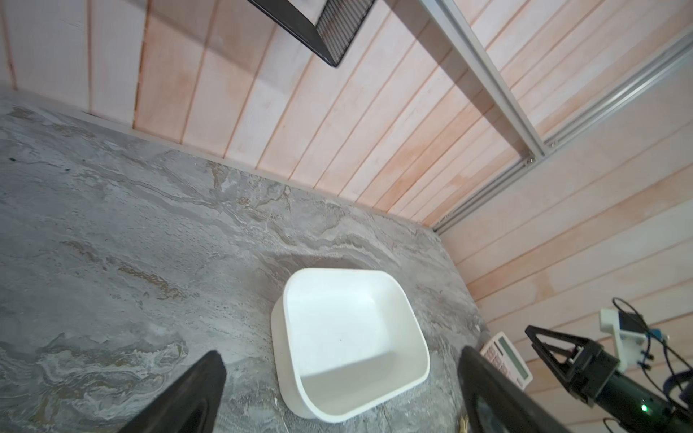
[request] how much to nudge the hand left or right for the white storage box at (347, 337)
Use centimeters.
[reply] 1.2 cm right.
[request] tcp to the white storage box along the approach axis, how far
Use centimeters.
[reply] 19.8 cm.
